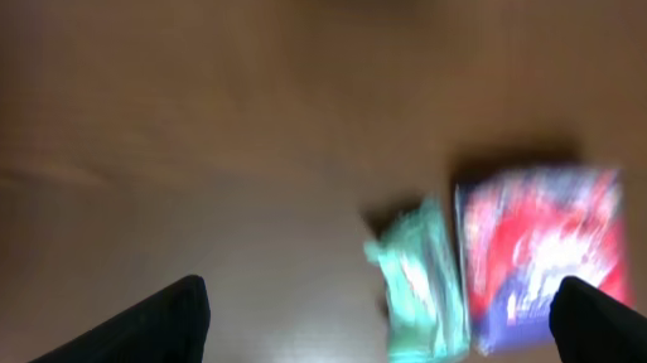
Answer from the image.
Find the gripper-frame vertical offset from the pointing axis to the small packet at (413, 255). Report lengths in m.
You'd move 0.131 m down.
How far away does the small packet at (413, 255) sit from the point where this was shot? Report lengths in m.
Roughly 0.307 m.
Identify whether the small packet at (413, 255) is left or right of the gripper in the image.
It's right for the small packet at (413, 255).
